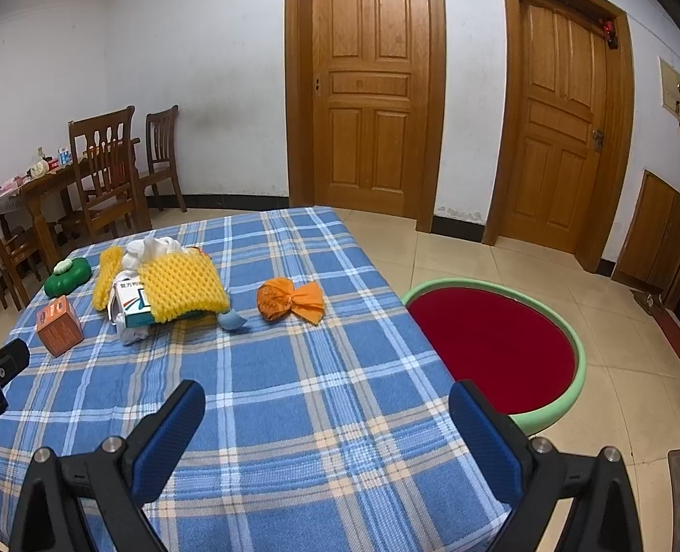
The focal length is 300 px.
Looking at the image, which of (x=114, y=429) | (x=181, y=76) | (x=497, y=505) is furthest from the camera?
(x=181, y=76)

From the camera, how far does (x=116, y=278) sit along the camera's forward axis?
25.3cm

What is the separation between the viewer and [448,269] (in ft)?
4.892

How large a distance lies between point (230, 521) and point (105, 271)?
307mm

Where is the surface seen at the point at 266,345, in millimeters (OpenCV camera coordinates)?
(-64, 61, 249)

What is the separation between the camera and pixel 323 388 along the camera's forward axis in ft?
0.695

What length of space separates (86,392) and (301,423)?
207 millimetres

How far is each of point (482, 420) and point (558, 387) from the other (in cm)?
31.0

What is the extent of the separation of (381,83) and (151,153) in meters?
1.933

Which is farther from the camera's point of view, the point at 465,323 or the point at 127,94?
the point at 127,94

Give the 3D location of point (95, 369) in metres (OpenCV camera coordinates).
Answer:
(-0.239, 0.086, 0.205)

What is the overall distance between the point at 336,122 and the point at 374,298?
6.221 ft

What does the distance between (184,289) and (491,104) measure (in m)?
1.808

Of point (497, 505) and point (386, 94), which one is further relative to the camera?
point (386, 94)

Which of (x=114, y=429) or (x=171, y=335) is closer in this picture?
(x=114, y=429)

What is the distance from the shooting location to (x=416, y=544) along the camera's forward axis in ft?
0.364

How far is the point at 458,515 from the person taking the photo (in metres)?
0.124

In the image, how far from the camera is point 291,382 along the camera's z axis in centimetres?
21.6

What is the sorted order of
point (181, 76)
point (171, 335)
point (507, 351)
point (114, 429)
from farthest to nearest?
point (181, 76)
point (507, 351)
point (171, 335)
point (114, 429)

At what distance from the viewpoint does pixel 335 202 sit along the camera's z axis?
217.0 cm

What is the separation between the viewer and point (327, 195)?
2.160m

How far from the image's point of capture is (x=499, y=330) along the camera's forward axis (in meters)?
0.396

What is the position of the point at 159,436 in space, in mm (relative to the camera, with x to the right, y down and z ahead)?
(-53, 46, 65)
